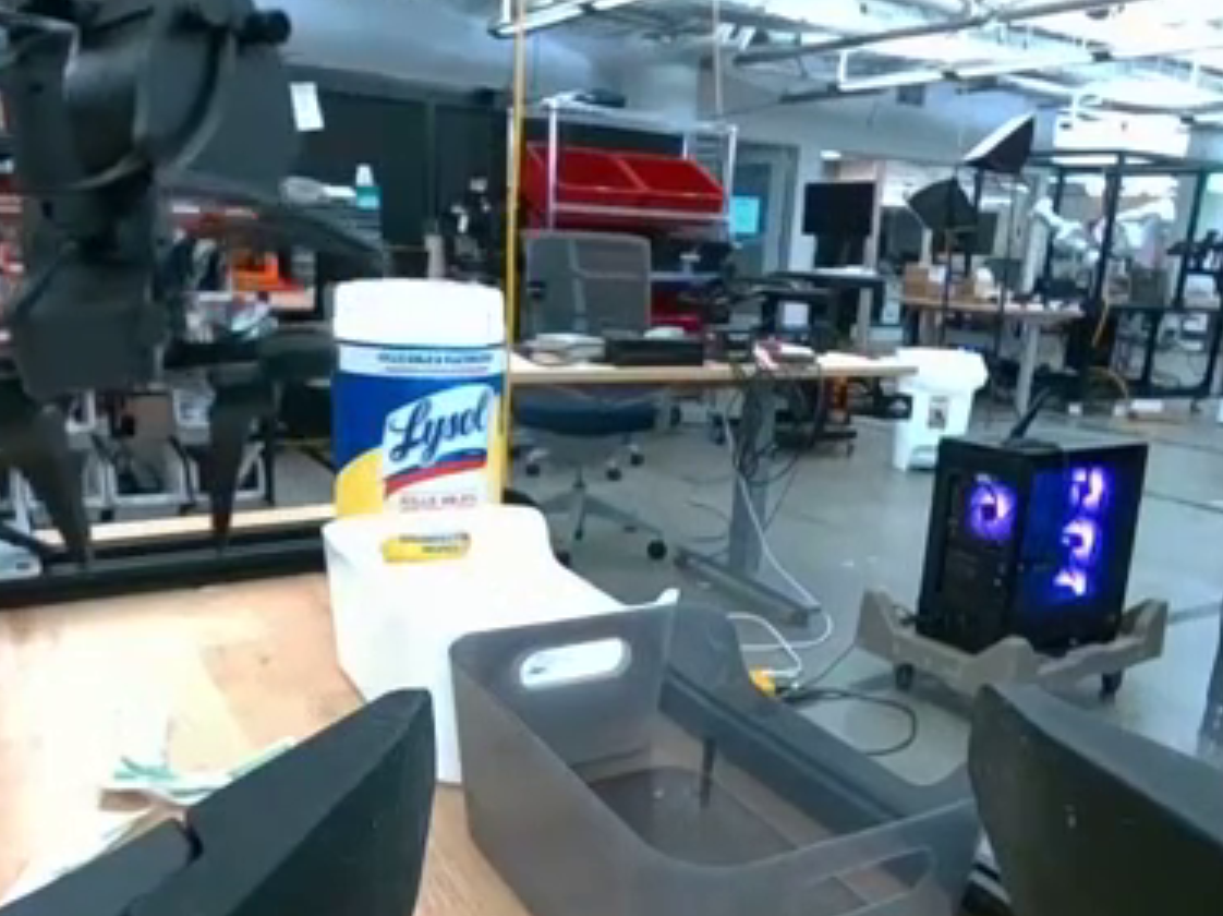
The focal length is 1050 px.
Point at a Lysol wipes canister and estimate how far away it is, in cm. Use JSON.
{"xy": [420, 328], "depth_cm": 62.5}
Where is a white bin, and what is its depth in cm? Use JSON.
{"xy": [407, 606], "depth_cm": 54.6}
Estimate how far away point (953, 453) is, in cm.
245.5
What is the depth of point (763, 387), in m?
3.135
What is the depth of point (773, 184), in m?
5.546
